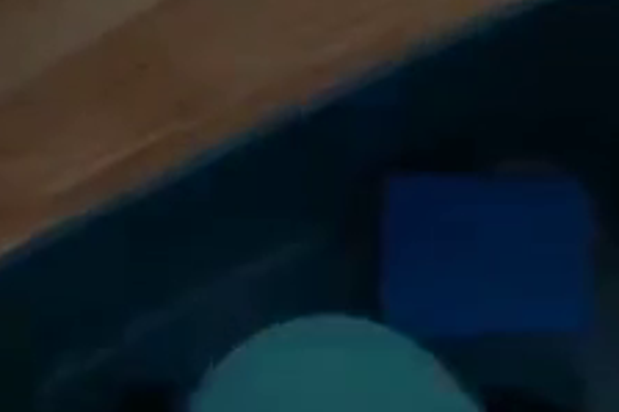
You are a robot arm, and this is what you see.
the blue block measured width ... 0.037 m
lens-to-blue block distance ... 0.163 m
